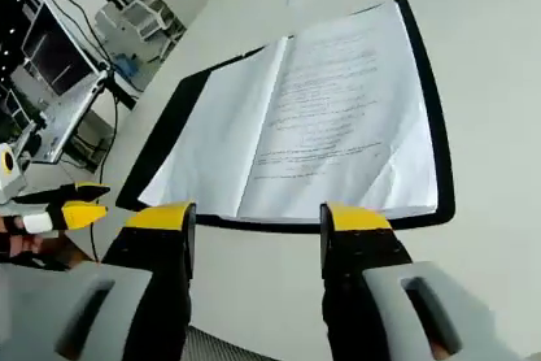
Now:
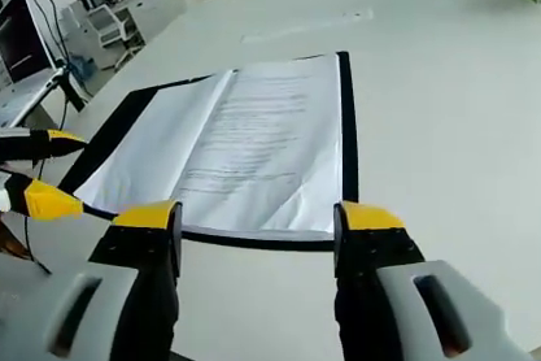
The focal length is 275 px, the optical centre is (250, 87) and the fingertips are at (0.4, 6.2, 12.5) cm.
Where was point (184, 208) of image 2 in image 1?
[262, 199]
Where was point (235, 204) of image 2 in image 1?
[320, 187]
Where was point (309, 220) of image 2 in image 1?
[406, 195]
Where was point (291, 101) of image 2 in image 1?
[359, 61]
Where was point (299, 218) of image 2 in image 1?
[394, 194]
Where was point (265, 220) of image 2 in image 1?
[357, 200]
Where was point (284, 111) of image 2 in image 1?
[354, 72]
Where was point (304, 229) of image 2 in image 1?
[401, 205]
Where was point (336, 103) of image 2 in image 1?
[408, 55]
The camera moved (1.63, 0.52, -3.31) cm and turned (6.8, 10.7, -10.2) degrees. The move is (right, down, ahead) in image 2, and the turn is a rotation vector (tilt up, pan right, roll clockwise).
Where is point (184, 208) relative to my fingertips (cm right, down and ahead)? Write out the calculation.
In image 1: (262, 199)
Lens distortion: too large to triangulate
Estimated depth ~ 26.5 cm
Right of the camera ~ -7.0 cm
Down from the camera ~ 12.8 cm
From the fingertips = (right, down, depth) - fingertips = (-7.0, 12.8, 26.5) - (0.4, 6.2, 12.5) = (-7.4, 6.6, 14.0) cm
Between the fingers? no
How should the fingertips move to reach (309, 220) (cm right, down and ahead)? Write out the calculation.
In image 1: (406, 195)
Lens distortion: too large to triangulate
Estimated depth ~ 20.7 cm
Right of the camera ~ 4.9 cm
Down from the camera ~ 11.1 cm
From the fingertips = (right, down, depth) - fingertips = (4.9, 11.1, 20.7) - (0.4, 6.2, 12.5) = (4.5, 4.9, 8.2) cm
Between the fingers? no
